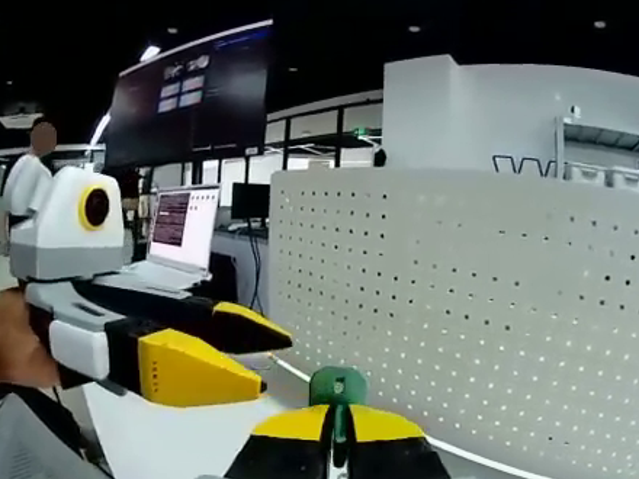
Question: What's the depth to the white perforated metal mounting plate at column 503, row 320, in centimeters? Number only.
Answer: 28.8

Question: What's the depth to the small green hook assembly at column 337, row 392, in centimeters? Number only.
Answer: 11.8

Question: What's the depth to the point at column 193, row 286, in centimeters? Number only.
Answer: 71.0

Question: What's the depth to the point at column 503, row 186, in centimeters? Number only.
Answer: 28.3

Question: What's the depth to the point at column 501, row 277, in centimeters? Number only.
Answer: 28.9

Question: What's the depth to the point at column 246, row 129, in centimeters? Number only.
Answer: 64.3

